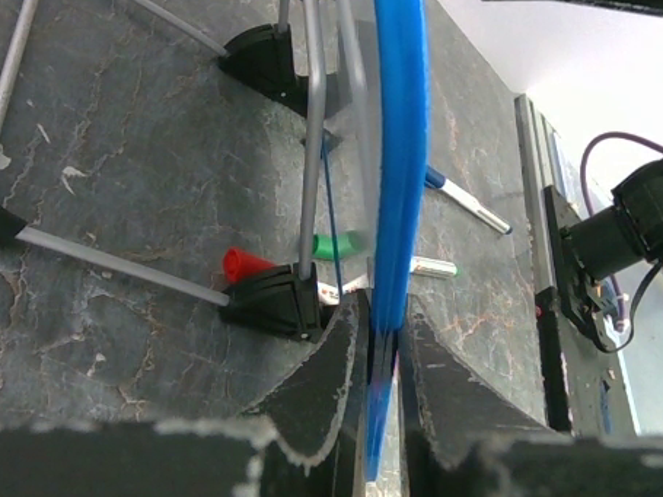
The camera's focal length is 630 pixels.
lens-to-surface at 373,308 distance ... 11.7cm
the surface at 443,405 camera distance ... 8.2cm
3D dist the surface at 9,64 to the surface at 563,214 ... 55.9cm
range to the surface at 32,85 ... 24.8cm
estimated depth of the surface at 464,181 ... 52.6cm
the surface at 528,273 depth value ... 53.6cm
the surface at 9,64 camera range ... 24.2cm
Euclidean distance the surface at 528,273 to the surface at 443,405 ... 48.1cm
